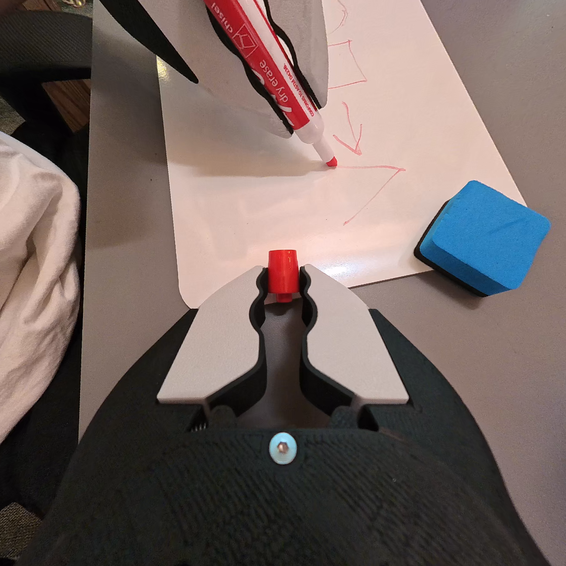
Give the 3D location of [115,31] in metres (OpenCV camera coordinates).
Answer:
(-0.146, -0.220, 0.207)

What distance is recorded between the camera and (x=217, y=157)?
17.2cm

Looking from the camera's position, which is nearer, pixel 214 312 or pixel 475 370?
pixel 214 312

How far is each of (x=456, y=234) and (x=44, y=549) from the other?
178mm

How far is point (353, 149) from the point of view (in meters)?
0.171

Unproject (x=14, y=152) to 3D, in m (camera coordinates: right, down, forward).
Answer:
(-0.269, -0.130, 0.238)

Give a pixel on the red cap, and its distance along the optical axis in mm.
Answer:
[282, 271], 124 mm

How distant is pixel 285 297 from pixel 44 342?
8.45 inches

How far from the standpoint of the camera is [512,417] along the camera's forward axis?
12.8 cm

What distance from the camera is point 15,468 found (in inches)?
7.77

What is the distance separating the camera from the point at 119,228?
0.524ft

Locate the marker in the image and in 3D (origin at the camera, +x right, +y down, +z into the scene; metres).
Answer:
(277, 72), at (-0.003, -0.102, 0.115)

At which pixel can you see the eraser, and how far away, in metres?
[484, 235], 0.129 metres

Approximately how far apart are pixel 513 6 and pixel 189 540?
391mm

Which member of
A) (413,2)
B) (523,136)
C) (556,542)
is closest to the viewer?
(556,542)

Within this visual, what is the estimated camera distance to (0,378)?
0.185 meters

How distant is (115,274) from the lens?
15.2cm

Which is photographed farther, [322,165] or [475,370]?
[322,165]

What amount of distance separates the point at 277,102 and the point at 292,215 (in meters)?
0.061

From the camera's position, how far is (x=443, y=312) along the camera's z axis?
0.142 meters
